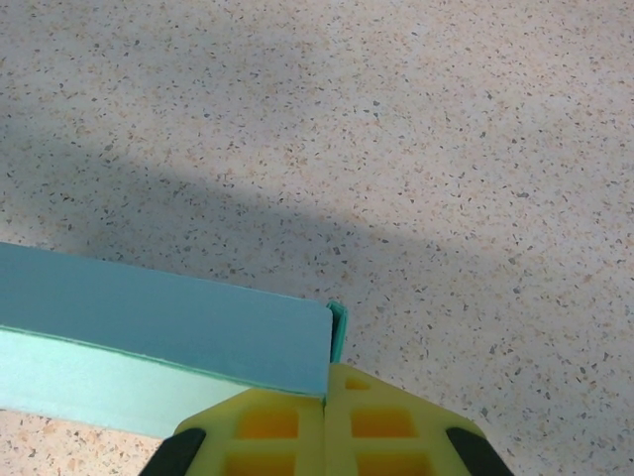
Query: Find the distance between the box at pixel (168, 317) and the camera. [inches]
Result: About 3.3 in.
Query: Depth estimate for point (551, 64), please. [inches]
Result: About 10.7 in.
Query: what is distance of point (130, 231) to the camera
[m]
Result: About 0.220 m.
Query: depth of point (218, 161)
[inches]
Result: About 9.3 in.
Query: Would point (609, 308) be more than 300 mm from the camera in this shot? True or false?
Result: False.
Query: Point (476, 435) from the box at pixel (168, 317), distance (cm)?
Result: About 6.4 cm.
